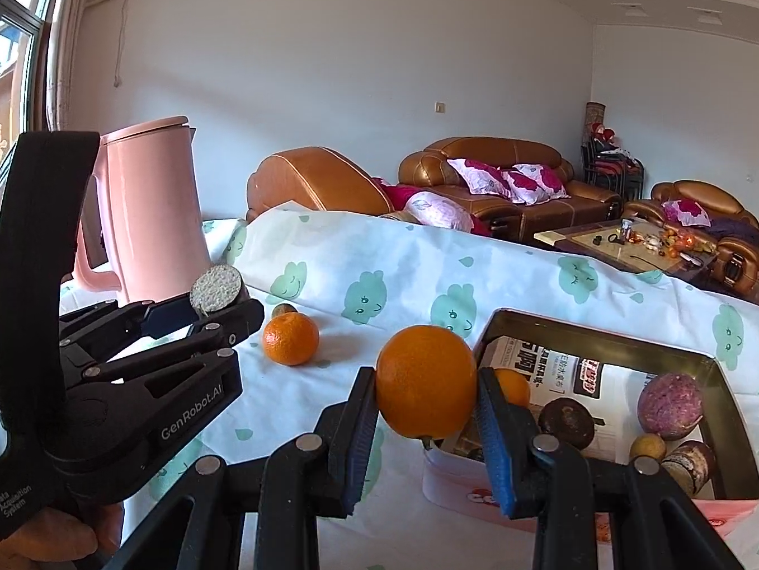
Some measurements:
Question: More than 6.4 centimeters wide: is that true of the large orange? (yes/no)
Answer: no

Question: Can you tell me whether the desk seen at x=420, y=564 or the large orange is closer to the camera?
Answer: the large orange

